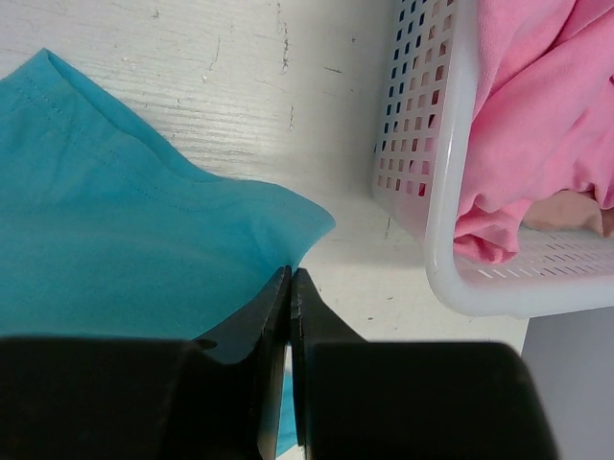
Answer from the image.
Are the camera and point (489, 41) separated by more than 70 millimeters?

Yes.

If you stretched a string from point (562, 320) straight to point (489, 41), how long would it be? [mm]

I get 345 millimeters.

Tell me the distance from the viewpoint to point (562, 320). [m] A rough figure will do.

0.37 meters from the camera.

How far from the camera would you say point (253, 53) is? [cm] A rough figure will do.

It's 20 centimeters away.

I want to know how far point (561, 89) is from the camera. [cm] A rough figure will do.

Maybe 15 centimeters.

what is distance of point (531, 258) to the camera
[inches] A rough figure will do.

About 9 inches from the camera.

